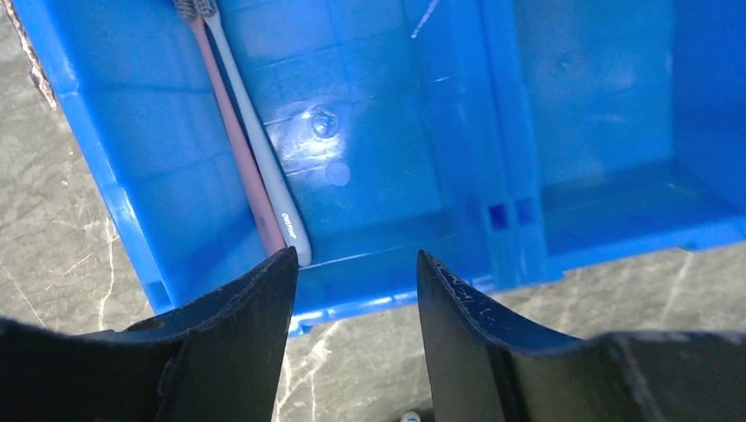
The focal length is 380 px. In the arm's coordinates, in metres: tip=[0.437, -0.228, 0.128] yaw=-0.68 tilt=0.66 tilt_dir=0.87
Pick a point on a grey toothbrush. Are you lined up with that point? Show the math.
Grey toothbrush: pixel (286, 211)
Spot straight below the gripper: (360, 201)
Offset right in the picture: about -0.050 m
Offset up in the picture: about -0.005 m
Picture right, in the arm's axes = (cos(yaw), sin(yaw)) = (cos(-0.68), sin(-0.68)) = (0.778, -0.629)
Picture up, in the arm's axes = (-sin(yaw), cos(yaw)) = (0.629, 0.778)
Move = offset right * picture right + offset up * picture up = -0.050 * (0.778, -0.629) + (-0.005) * (0.629, 0.778) = (-0.042, 0.028) m
Goal = tip + move = (0.437, -0.228) + (-0.042, 0.028) = (0.395, -0.200) m
Distance to move = sqrt((-0.042)^2 + 0.028^2) = 0.050 m
Lined up (within 0.02 m)? 0.050 >= 0.02, so no
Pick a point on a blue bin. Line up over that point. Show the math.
Blue bin: pixel (508, 135)
Spot straight below the gripper: (360, 201)
Offset right in the picture: about 0.055 m
Offset up in the picture: about 0.048 m
Picture right, in the arm's axes = (cos(yaw), sin(yaw)) = (cos(-0.68), sin(-0.68)) = (0.778, -0.629)
Picture up, in the arm's axes = (-sin(yaw), cos(yaw)) = (0.629, 0.778)
Move = offset right * picture right + offset up * picture up = 0.055 * (0.778, -0.629) + 0.048 * (0.629, 0.778) = (0.073, 0.003) m
Goal = tip + move = (0.437, -0.228) + (0.073, 0.003) = (0.510, -0.225) m
Distance to move = sqrt(0.073^2 + 0.003^2) = 0.073 m
Lined up before the move (within 0.02 m)? 0.073 >= 0.02, so no
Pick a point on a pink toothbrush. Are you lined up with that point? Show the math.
Pink toothbrush: pixel (267, 226)
Spot straight below the gripper: (360, 201)
Offset right in the picture: about -0.062 m
Offset up in the picture: about -0.015 m
Picture right, in the arm's axes = (cos(yaw), sin(yaw)) = (cos(-0.68), sin(-0.68)) = (0.778, -0.629)
Picture up, in the arm's axes = (-sin(yaw), cos(yaw)) = (0.629, 0.778)
Move = offset right * picture right + offset up * picture up = -0.062 * (0.778, -0.629) + (-0.015) * (0.629, 0.778) = (-0.058, 0.027) m
Goal = tip + move = (0.437, -0.228) + (-0.058, 0.027) = (0.379, -0.201) m
Distance to move = sqrt((-0.058)^2 + 0.027^2) = 0.064 m
Lined up (within 0.02 m)? 0.064 >= 0.02, so no
